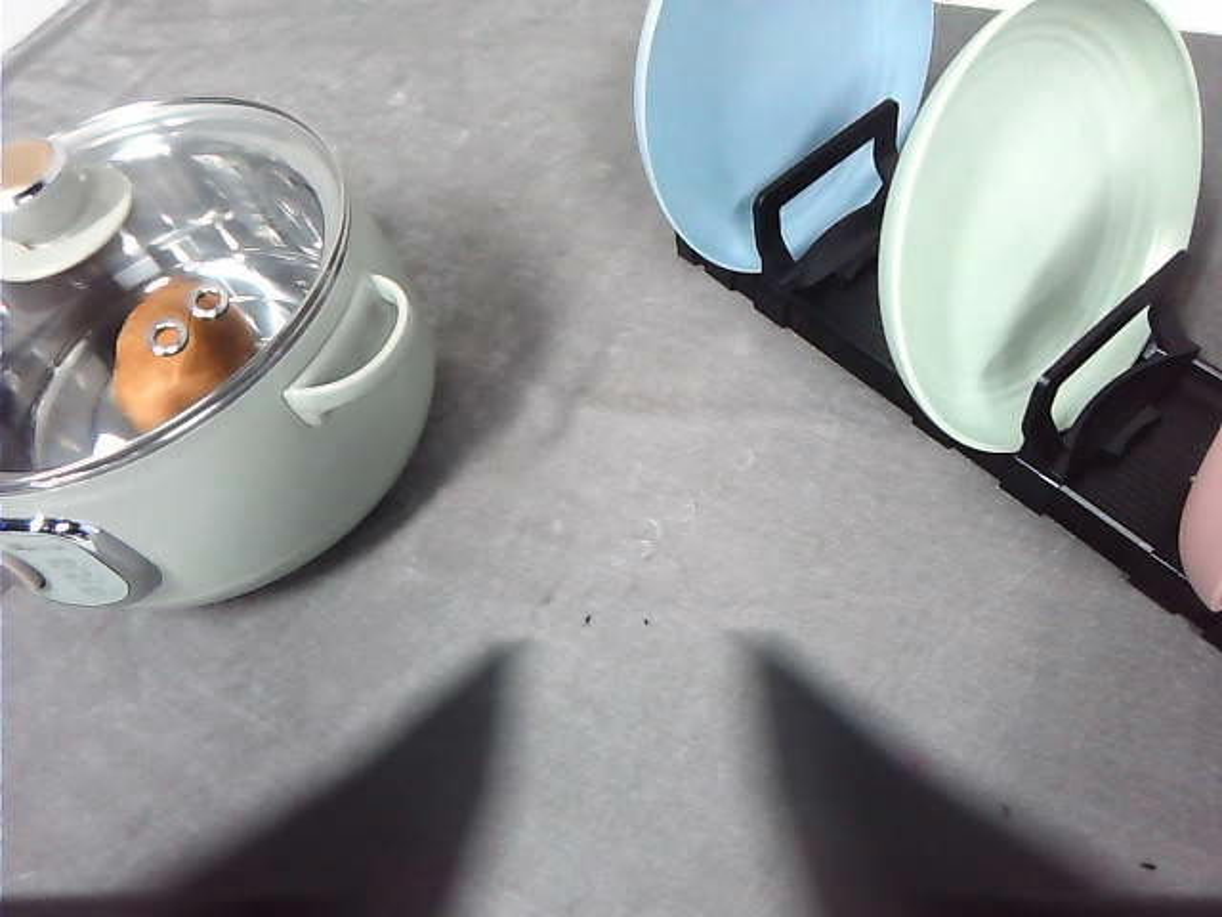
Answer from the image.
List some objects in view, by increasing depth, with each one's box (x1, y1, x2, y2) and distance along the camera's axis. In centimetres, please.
- light green plate: [880, 0, 1203, 453]; 40.1 cm
- black dish rack: [676, 99, 1222, 650]; 41.7 cm
- orange toy: [113, 279, 258, 432]; 41.9 cm
- blue plate: [636, 0, 934, 273]; 45.7 cm
- glass lid: [0, 99, 348, 493]; 50.2 cm

